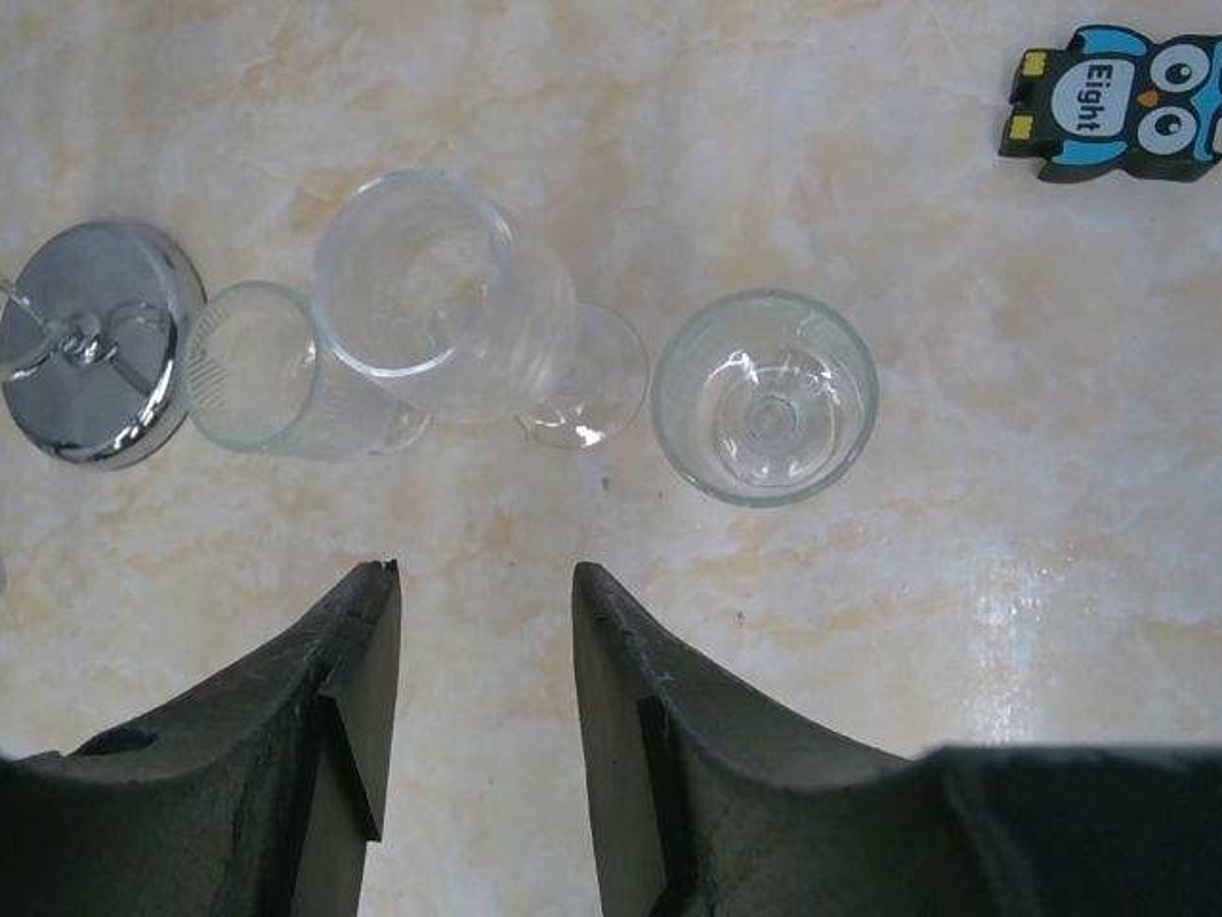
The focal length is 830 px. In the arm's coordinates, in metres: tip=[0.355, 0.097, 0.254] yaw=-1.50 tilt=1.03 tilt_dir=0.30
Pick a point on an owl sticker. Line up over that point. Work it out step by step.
Owl sticker: pixel (1123, 100)
Where the gripper would land: (679, 570)
Gap right in the picture ≈ 0.174 m
Gap up in the picture ≈ 0.175 m
Picture right, in the arm's axes = (cos(yaw), sin(yaw)) = (cos(-1.50), sin(-1.50)) = (0.071, -0.997)
Picture up, in the arm's axes = (-sin(yaw), cos(yaw)) = (0.997, 0.071)
Move = gap right × picture right + gap up × picture up = 0.174 × (0.071, -0.997) + 0.175 × (0.997, 0.071) = (0.187, -0.161) m
Target = tip + move = (0.355, 0.097) + (0.187, -0.161) = (0.542, -0.064) m
Distance to move = √(0.187² + (-0.161)²) = 0.247 m
Lined up already (within 0.02 m)? 0.247 ≥ 0.02, so no
